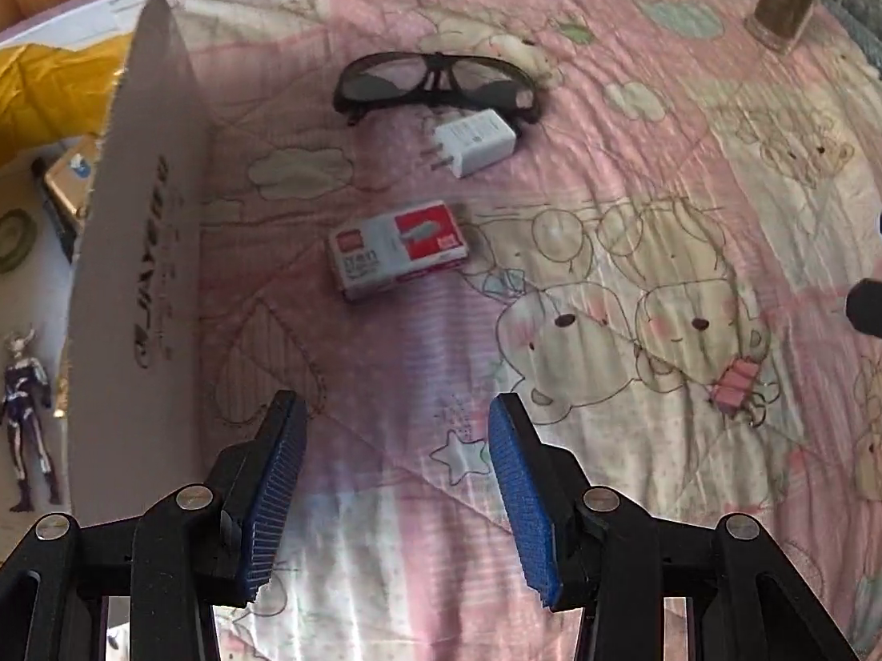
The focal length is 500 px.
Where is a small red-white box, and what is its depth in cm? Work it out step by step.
Location: (375, 254)
Edges: (333, 268), (456, 225)
Span in the image = sqrt((456 - 333)^2 + (268 - 225)^2) = 130 px
Actual span: about 7.0 cm
Distance = focal length * actual span / span in the image = 500 * 7.0 / 130 = 26.9 cm
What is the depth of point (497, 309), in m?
0.256
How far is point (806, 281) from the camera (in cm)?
25.6
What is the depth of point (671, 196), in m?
0.290
